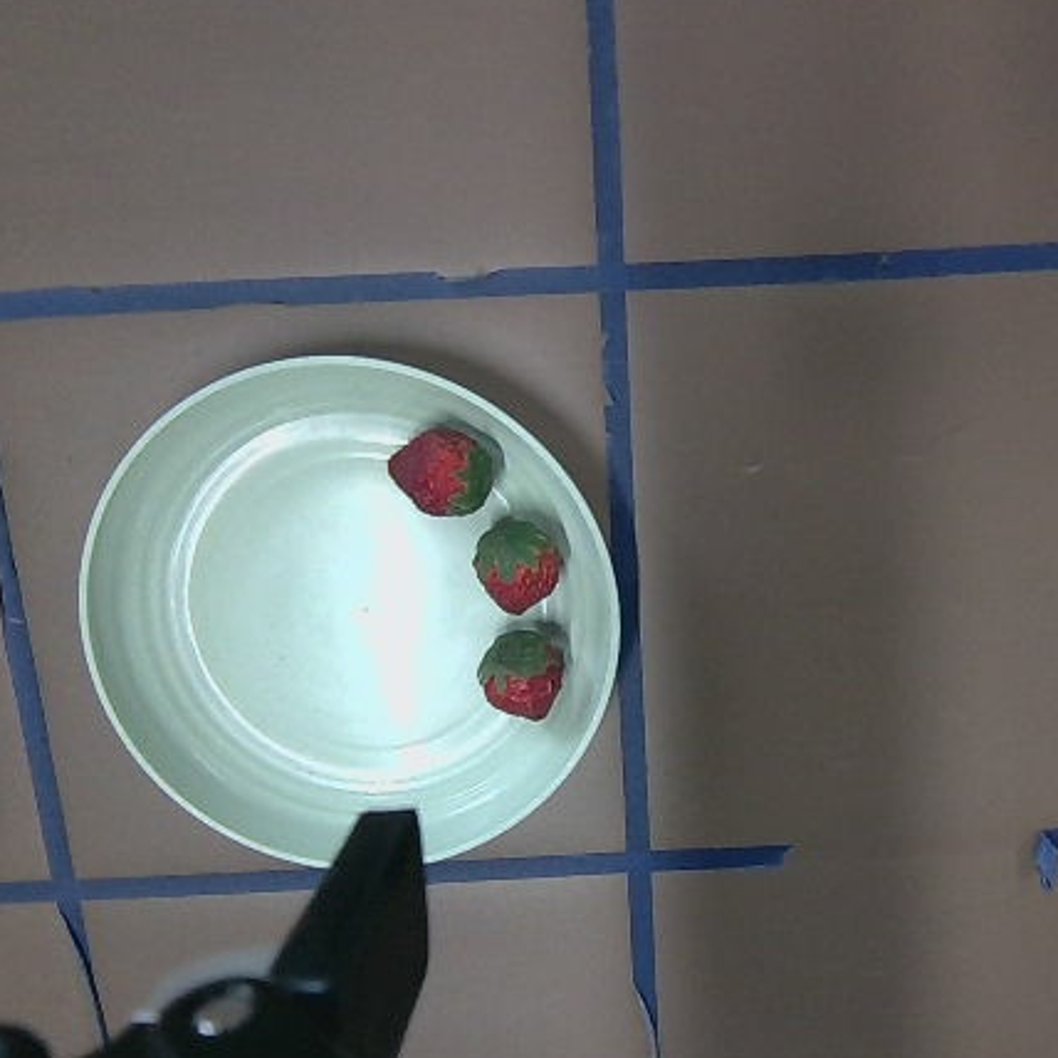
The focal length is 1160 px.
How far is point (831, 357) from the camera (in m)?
0.431
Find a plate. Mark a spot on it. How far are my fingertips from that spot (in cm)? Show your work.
Where the fingertips would meet: pixel (768, 834), depth ~ 15.9 cm
Plate: pixel (273, 631), depth ~ 44.6 cm
Ahead = object depth - fingertip depth = 44.6 - 15.9 = 28.7 cm
Right of the fingertips ~ -17.0 cm
Down from the fingertips ~ -0.9 cm
Distance = sqrt(ahead**2 + right**2 + down**2) = sqrt(28.7**2 + (-17.0)**2 + (-0.9)**2) = 33.4 cm
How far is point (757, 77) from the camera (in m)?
0.405
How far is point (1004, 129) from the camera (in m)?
0.411
